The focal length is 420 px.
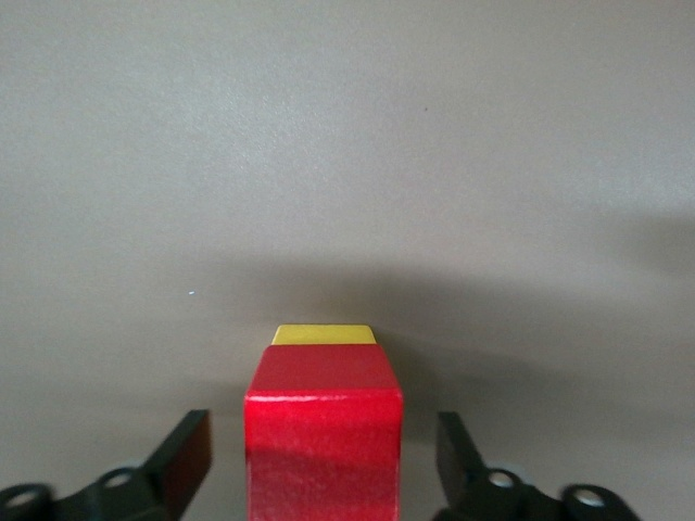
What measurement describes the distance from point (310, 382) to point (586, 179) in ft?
0.609

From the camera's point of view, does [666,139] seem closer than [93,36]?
No

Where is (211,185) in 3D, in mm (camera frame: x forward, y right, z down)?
(215, -72, -41)

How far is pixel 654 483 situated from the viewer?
253mm

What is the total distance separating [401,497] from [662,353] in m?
0.174

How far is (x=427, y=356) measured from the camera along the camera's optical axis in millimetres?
234

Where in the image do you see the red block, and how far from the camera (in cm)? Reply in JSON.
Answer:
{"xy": [324, 439], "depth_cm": 13.7}

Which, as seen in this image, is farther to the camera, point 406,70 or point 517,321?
point 517,321

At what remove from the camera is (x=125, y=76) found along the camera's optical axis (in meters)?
0.206

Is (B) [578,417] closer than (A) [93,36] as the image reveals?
No

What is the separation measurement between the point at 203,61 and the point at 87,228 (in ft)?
0.339

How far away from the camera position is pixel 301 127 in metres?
0.214

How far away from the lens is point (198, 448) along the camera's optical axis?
14.0cm

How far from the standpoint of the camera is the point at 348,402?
0.449 feet

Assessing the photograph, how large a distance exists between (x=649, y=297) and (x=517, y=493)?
0.191 m

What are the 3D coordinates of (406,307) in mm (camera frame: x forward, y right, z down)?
(230, 30, 23)

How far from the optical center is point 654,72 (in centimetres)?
22.0

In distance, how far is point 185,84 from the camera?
0.208 m
